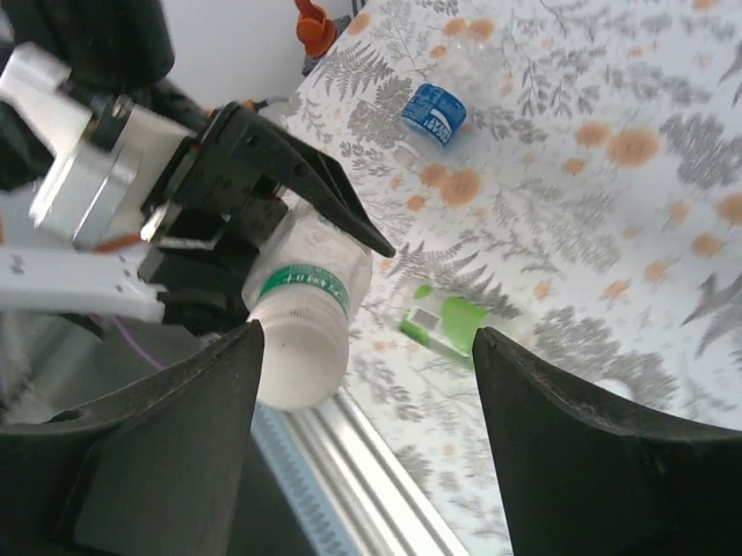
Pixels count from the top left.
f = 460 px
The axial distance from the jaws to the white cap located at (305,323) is 7 millimetres.
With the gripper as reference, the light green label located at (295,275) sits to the left.
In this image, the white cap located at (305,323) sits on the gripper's left.
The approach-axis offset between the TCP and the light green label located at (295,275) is 43 millimetres.
